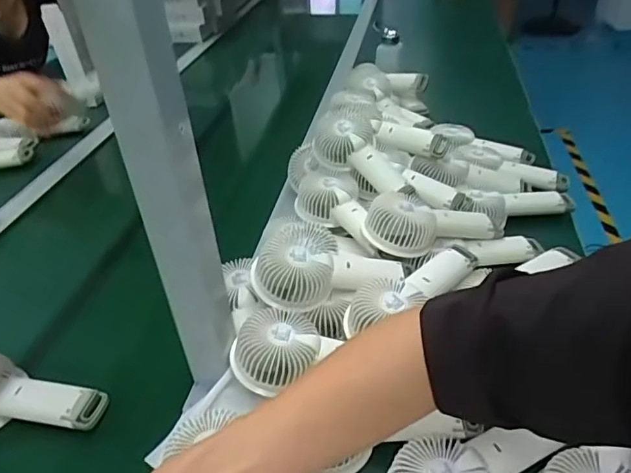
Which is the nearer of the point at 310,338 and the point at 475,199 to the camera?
the point at 310,338

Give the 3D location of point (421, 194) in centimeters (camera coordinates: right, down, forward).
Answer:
(14.0, -5.5, 66.7)

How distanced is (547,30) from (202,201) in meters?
2.494

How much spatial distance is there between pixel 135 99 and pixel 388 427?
292 millimetres

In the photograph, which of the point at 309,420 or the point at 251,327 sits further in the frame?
the point at 251,327

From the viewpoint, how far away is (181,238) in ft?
1.383

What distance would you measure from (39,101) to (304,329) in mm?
603

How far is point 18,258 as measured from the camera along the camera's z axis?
31.42 inches

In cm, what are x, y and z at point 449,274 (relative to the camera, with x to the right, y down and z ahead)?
(14.7, 4.1, 55.4)

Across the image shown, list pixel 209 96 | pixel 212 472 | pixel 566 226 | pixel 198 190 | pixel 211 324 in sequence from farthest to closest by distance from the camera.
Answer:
pixel 209 96
pixel 566 226
pixel 211 324
pixel 198 190
pixel 212 472

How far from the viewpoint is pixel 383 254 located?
1.951 feet

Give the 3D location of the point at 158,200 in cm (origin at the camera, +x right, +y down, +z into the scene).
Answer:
(-12.3, -2.8, 40.1)

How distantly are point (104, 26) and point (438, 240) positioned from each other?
436 millimetres

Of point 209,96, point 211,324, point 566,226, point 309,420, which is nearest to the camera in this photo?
point 309,420

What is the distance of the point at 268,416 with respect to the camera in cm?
33.9

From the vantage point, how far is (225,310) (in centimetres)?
52.7

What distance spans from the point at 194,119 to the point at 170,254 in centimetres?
131.7

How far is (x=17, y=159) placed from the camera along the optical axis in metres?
0.916

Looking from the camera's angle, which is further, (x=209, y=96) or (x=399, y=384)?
(x=209, y=96)

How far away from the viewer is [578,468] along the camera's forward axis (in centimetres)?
39.7

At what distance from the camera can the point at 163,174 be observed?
1.273 ft

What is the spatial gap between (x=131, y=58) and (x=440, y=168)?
0.485 meters

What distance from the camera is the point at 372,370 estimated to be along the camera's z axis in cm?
36.8
